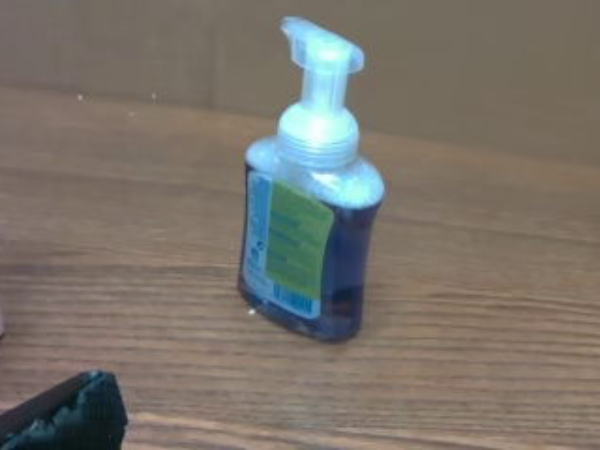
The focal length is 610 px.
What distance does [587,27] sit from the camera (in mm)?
540

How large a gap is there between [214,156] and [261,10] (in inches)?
5.80

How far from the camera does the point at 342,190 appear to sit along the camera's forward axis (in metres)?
0.312

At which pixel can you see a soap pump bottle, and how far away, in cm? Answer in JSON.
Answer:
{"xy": [308, 216], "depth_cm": 32.1}

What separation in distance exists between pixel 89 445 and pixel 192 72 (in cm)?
54.6

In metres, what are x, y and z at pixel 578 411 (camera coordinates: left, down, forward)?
(-0.154, 0.104, 0.322)

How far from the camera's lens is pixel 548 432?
30.9cm

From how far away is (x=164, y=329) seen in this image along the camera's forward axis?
360mm

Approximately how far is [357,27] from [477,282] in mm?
281

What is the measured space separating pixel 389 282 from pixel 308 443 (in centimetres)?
13.9

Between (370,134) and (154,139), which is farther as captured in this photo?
(370,134)

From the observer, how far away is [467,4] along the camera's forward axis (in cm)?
54.2

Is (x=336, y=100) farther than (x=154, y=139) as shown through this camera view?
No

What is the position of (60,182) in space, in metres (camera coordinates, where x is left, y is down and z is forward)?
(0.173, -0.032, 0.481)

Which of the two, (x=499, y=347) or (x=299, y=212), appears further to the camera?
(x=499, y=347)

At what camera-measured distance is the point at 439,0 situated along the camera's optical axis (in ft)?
1.783

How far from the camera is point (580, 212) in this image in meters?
0.514

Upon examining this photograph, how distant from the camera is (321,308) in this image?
1.138 ft
